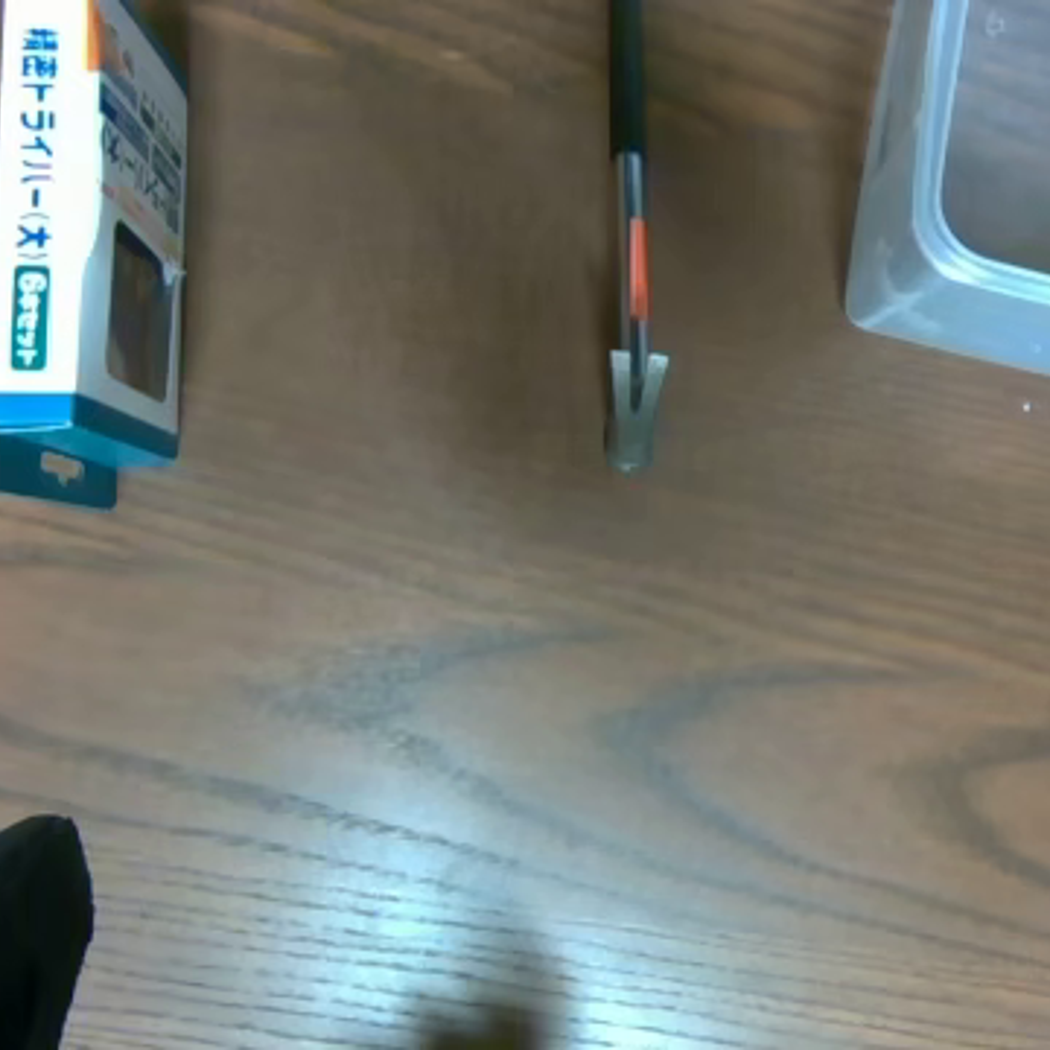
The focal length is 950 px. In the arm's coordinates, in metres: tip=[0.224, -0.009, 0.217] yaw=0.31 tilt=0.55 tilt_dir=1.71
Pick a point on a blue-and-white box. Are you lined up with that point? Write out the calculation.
Blue-and-white box: pixel (91, 86)
Spot straight below the gripper: (541, 680)
Error right in the image ≈ -0.124 m
Error up in the image ≈ 0.160 m
Image right, in the arm's axes = (cos(yaw), sin(yaw)) = (cos(0.31), sin(0.31)) = (0.952, 0.305)
Image up, in the arm's axes = (-sin(yaw), cos(yaw)) = (-0.305, 0.952)
Move = error right × image right + error up × image up = -0.124 × (0.952, 0.305) + 0.160 × (-0.305, 0.952) = (-0.167, 0.114) m
Target = tip + move = (0.224, -0.009) + (-0.167, 0.114) = (0.057, 0.105) m
Length of the move = √((-0.167)² + 0.114²) = 0.202 m
Lined up (within 0.02 m)? 0.202 ≥ 0.02, so no
